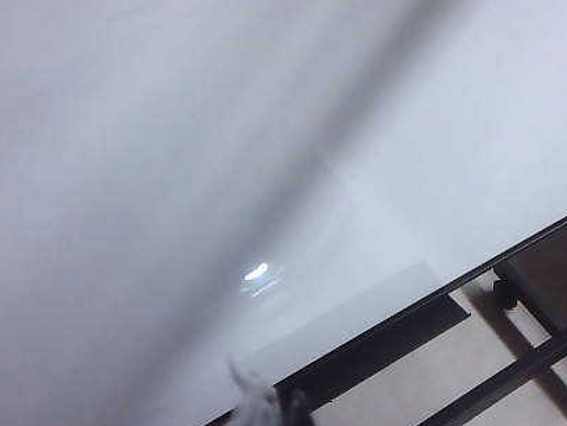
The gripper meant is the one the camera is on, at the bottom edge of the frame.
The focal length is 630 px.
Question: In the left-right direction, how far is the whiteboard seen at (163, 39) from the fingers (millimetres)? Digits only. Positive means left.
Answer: +74

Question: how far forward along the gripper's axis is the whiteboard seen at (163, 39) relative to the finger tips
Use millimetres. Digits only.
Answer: 215

